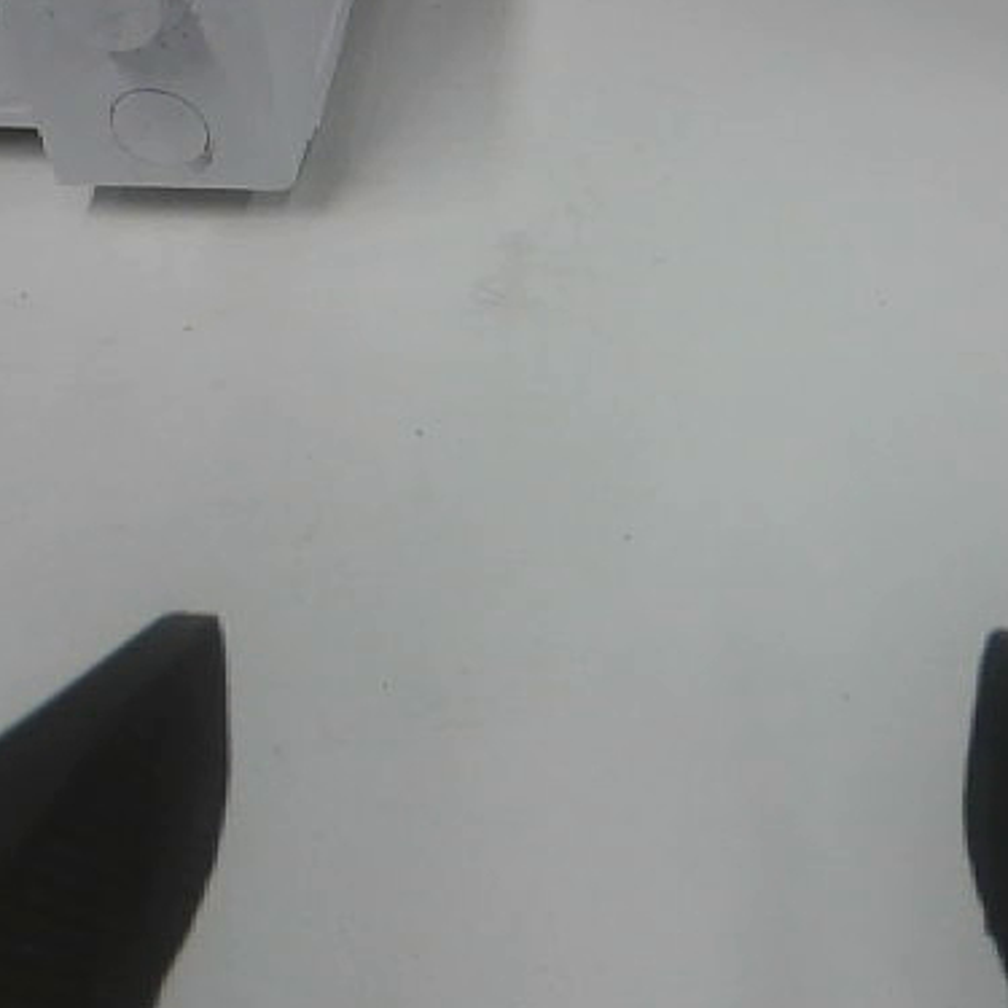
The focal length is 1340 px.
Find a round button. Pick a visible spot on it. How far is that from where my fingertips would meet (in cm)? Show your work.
Where the fingertips would meet: at (616, 716), depth ~ 12.0 cm
Round button: at (157, 127), depth ~ 50.5 cm
Ahead = object depth - fingertip depth = 50.5 - 12.0 = 38.5 cm
Right of the fingertips ~ -17.1 cm
Down from the fingertips ~ -12.1 cm
Distance = sqrt(ahead**2 + right**2 + down**2) = sqrt(38.5**2 + (-17.1)**2 + (-12.1)**2) = 43.8 cm
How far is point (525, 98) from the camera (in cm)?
59.5
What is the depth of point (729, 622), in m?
0.41
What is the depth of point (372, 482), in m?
0.44
